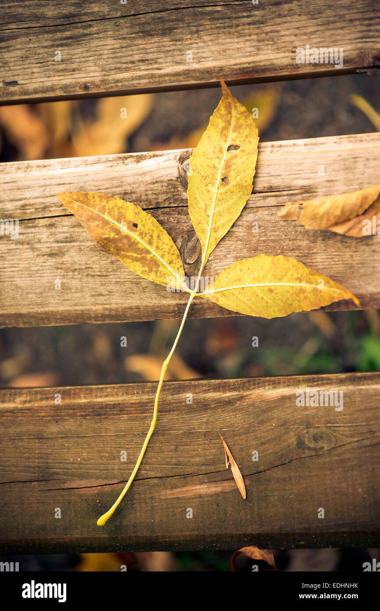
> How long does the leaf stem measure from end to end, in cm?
12.3 centimeters
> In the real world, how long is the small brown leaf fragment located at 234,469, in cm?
3.3 centimeters
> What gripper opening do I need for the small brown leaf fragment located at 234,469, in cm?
0.6 centimeters
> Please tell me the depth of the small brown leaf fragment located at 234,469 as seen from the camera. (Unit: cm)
19.1 centimeters
